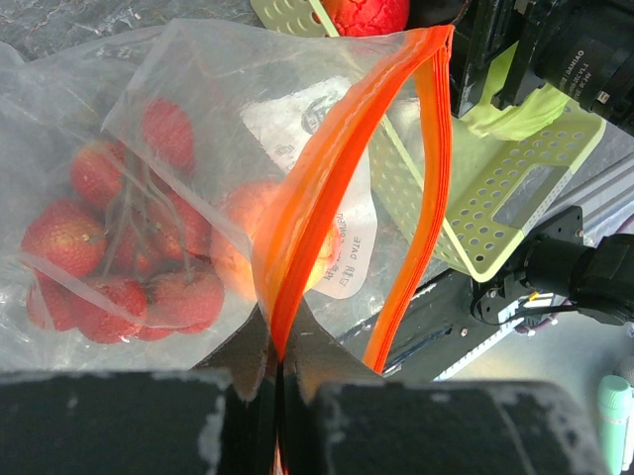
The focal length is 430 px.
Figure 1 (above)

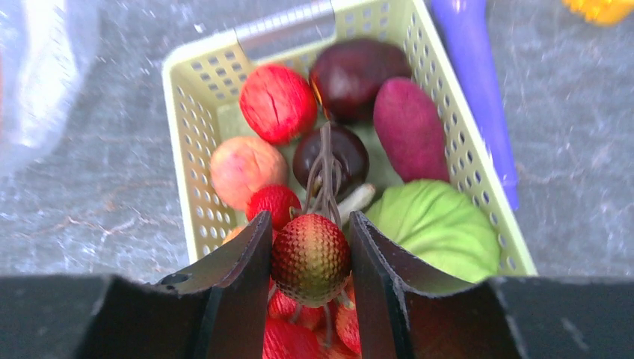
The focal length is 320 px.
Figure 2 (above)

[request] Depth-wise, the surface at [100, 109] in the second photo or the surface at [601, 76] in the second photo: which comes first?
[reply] The surface at [601, 76] in the second photo.
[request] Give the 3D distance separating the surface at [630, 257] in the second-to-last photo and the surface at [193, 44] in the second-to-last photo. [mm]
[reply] 434 mm.
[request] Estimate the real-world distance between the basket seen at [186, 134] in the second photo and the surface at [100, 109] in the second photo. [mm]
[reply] 171 mm.
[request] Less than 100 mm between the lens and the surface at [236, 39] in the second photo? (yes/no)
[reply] No.
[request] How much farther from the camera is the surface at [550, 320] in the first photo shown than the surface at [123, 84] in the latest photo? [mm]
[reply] 234 mm.
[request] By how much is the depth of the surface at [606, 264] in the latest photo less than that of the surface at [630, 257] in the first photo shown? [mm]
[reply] 165 mm.
